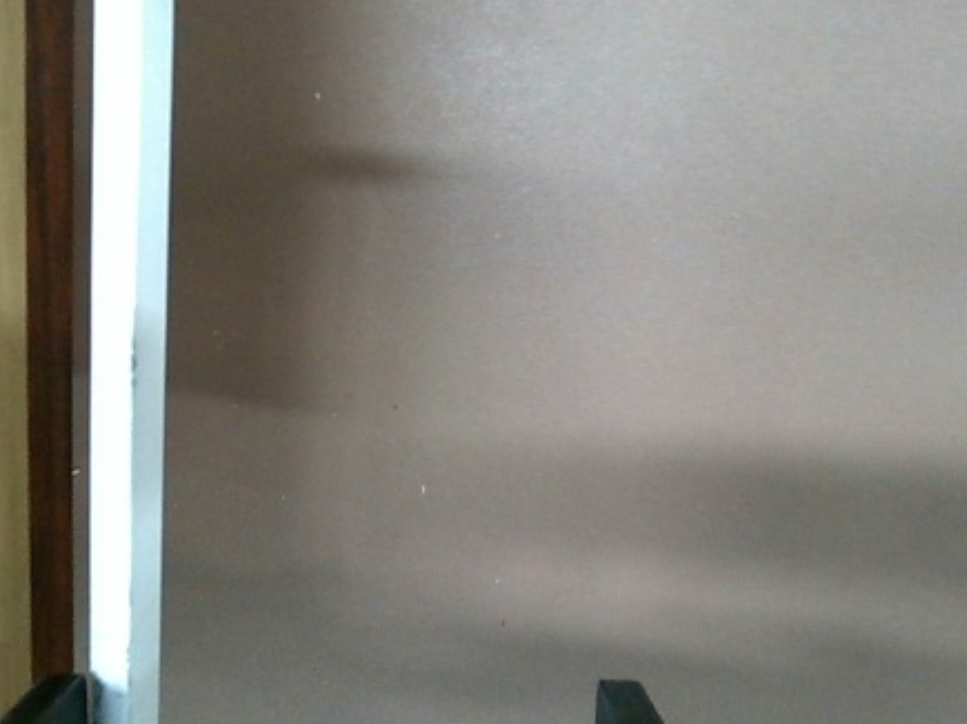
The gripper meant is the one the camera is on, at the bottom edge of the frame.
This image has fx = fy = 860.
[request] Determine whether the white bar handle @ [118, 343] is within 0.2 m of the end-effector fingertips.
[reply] Yes.
